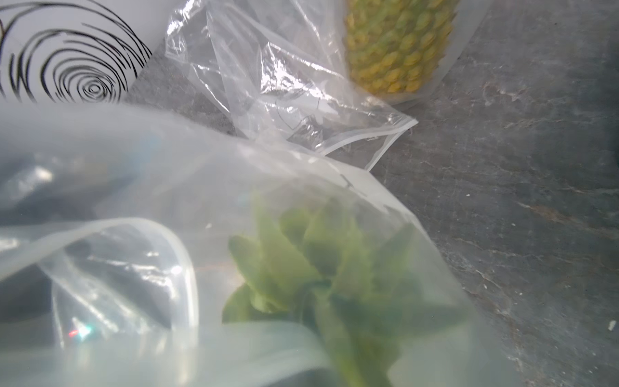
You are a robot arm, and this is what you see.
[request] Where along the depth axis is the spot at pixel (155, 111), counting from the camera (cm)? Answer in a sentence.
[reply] Seen from the camera, the spot at pixel (155, 111) lies at a depth of 43.1 centimetres.
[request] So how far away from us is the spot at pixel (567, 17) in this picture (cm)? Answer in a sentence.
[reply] The spot at pixel (567, 17) lies at roughly 27.7 centimetres from the camera.
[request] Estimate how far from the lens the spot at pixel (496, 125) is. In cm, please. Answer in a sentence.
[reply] The distance between the lens and the spot at pixel (496, 125) is 27.1 centimetres.
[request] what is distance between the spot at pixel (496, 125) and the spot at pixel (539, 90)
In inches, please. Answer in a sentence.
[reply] The real-world distance between the spot at pixel (496, 125) and the spot at pixel (539, 90) is approximately 2.2 inches.
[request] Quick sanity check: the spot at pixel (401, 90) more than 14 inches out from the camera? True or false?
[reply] False.
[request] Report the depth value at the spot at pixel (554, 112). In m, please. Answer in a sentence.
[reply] Relative to the camera, the spot at pixel (554, 112) sits at a depth of 0.260 metres.
